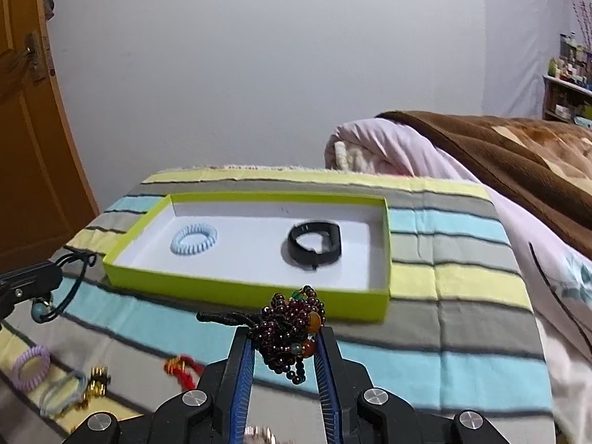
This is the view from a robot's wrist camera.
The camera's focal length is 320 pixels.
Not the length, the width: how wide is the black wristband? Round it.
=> 2 inches
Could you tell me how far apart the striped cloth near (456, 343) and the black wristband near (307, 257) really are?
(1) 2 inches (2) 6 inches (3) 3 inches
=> (2) 6 inches
